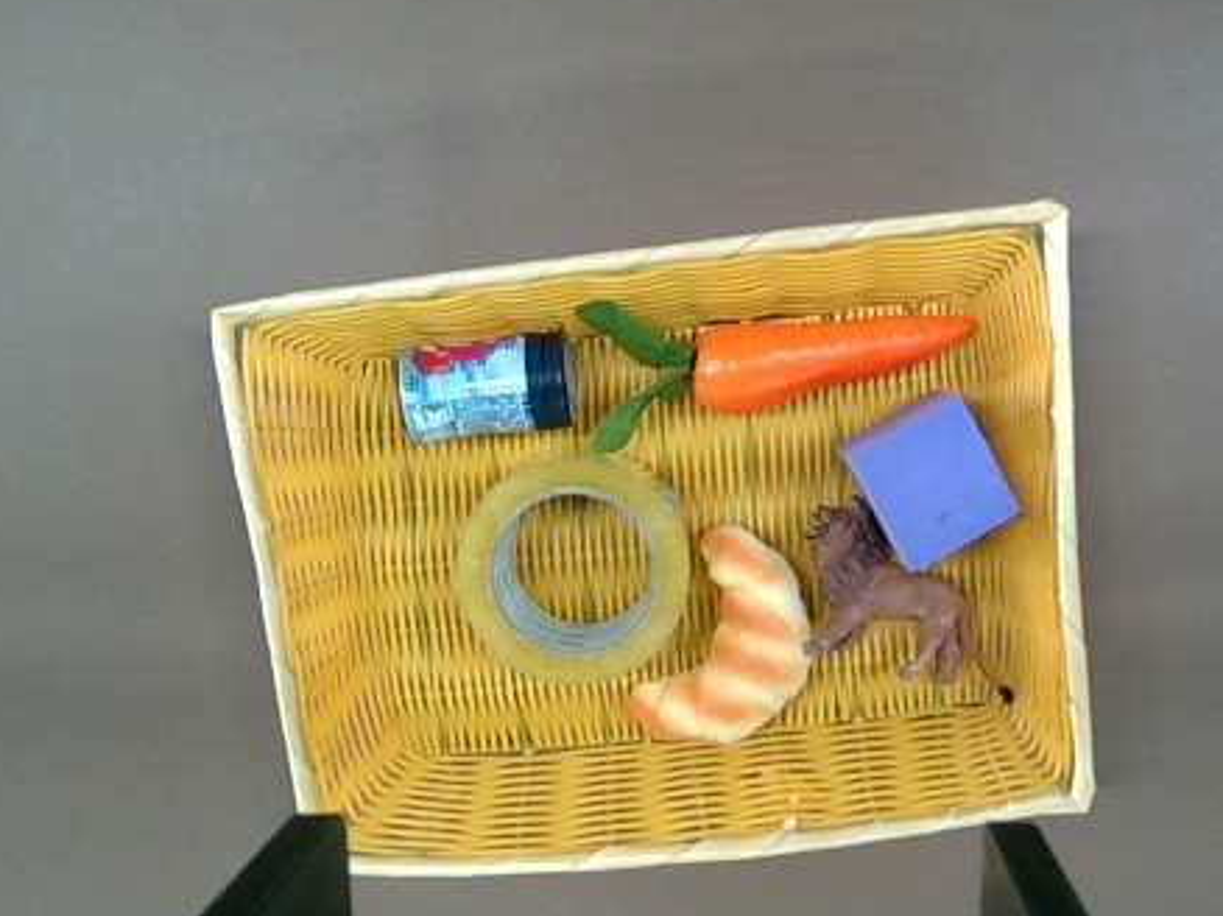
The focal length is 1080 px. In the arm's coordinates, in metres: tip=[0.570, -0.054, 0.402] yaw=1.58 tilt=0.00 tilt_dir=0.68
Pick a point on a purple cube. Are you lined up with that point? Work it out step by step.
Purple cube: at (922, 464)
Where the gripper would land: (717, 478)
Gap right in the picture ≈ 0.097 m
Gap up in the picture ≈ 0.013 m
Picture right, in the arm's axes = (cos(yaw), sin(yaw)) = (cos(1.58), sin(1.58)) = (-0.009, 1.000)
Picture up, in the arm's axes = (-sin(yaw), cos(yaw)) = (-1.000, -0.009)
Move = gap right × picture right + gap up × picture up = 0.097 × (-0.009, 1.000) + 0.013 × (-1.000, -0.009) = (-0.014, 0.097) m
New position = tip + move = (0.570, -0.054) + (-0.014, 0.097) = (0.556, 0.043) m
Length of the move = √((-0.014)² + 0.097²) = 0.098 m
Lined up (within 0.02 m)? 0.098 ≥ 0.02, so no
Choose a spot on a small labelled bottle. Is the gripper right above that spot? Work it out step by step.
Small labelled bottle: at (495, 386)
Where the gripper would land: (717, 478)
Gap right in the picture ≈ -0.103 m
Gap up in the picture ≈ 0.052 m
Picture right, in the arm's axes = (cos(yaw), sin(yaw)) = (cos(1.58), sin(1.58)) = (-0.009, 1.000)
Picture up, in the arm's axes = (-sin(yaw), cos(yaw)) = (-1.000, -0.009)
Move = gap right × picture right + gap up × picture up = -0.103 × (-0.009, 1.000) + 0.052 × (-1.000, -0.009) = (-0.051, -0.103) m
New position = tip + move = (0.570, -0.054) + (-0.051, -0.103) = (0.519, -0.157) m
Length of the move = √((-0.051)² + (-0.103)²) = 0.115 m
Lined up (within 0.02 m)? 0.115 ≥ 0.02, so no
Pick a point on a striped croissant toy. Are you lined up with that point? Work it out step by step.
Striped croissant toy: at (755, 666)
Where the gripper would land: (717, 478)
Gap right in the picture ≈ 0.018 m
Gap up in the picture ≈ -0.089 m
Picture right, in the arm's axes = (cos(yaw), sin(yaw)) = (cos(1.58), sin(1.58)) = (-0.009, 1.000)
Picture up, in the arm's axes = (-sin(yaw), cos(yaw)) = (-1.000, -0.009)
Move = gap right × picture right + gap up × picture up = 0.018 × (-0.009, 1.000) + (-0.089) × (-1.000, -0.009) = (0.089, 0.019) m
New position = tip + move = (0.570, -0.054) + (0.089, 0.019) = (0.659, -0.035) m
Length of the move = √(0.089² + 0.019²) = 0.091 m
Lined up (within 0.02 m)? 0.091 ≥ 0.02, so no
